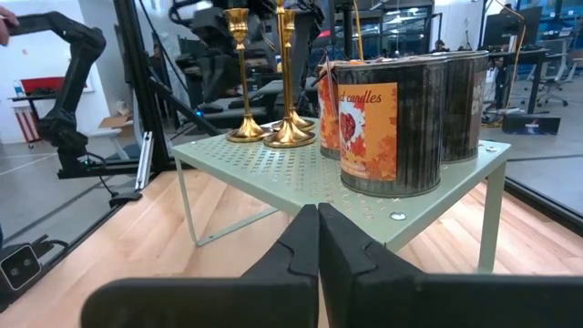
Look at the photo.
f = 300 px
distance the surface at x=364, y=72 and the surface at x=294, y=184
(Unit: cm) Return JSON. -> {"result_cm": 10.6}
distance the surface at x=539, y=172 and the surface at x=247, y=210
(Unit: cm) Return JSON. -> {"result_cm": 292.6}
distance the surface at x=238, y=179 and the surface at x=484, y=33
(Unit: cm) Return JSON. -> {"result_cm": 387.0}
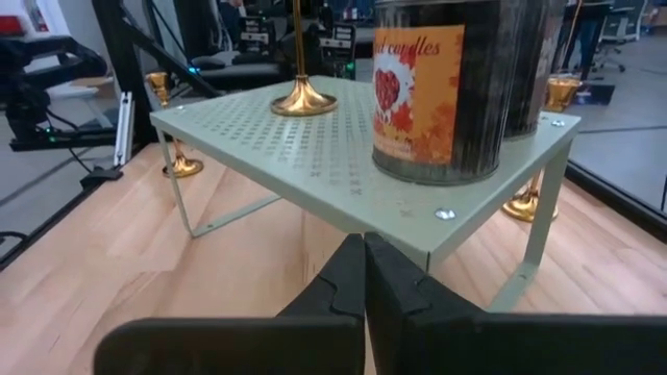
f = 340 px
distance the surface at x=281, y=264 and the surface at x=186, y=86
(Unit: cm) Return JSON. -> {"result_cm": 55.9}
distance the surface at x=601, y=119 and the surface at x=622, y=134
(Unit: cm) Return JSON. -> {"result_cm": 46.7}
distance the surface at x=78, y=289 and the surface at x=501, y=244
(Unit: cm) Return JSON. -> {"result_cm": 44.6}
